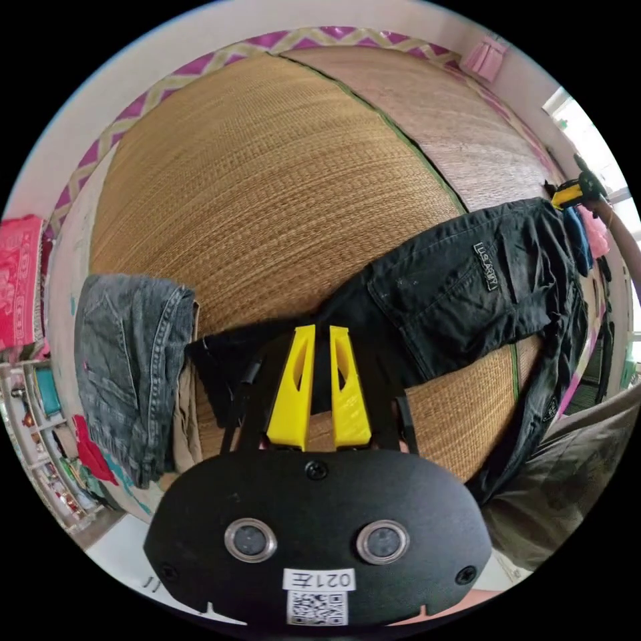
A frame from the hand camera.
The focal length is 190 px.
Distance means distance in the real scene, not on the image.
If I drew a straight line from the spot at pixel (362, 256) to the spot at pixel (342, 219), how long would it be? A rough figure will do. 6 centimetres
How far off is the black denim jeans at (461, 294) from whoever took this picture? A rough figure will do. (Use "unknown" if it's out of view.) 23 centimetres
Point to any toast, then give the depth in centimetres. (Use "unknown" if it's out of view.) unknown
